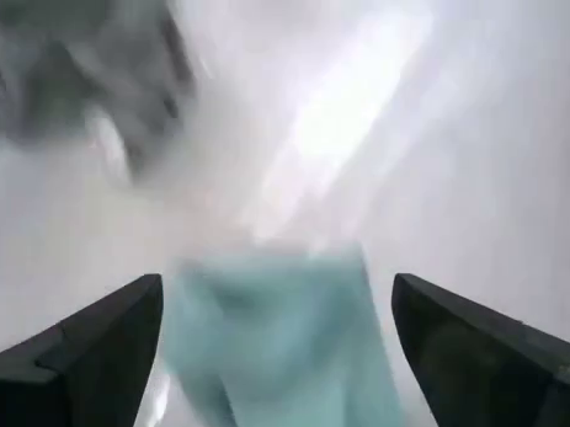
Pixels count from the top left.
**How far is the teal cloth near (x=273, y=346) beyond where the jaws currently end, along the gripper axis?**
0.162 m

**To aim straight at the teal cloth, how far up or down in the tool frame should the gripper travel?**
Down 0.139 m

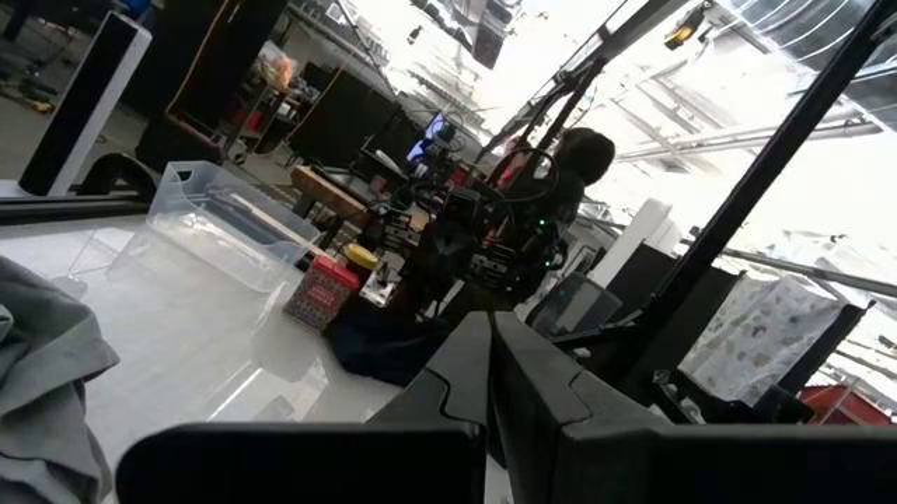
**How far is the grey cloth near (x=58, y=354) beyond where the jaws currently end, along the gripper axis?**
0.094 m

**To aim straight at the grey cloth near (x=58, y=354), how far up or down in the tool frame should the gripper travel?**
Down 0.066 m

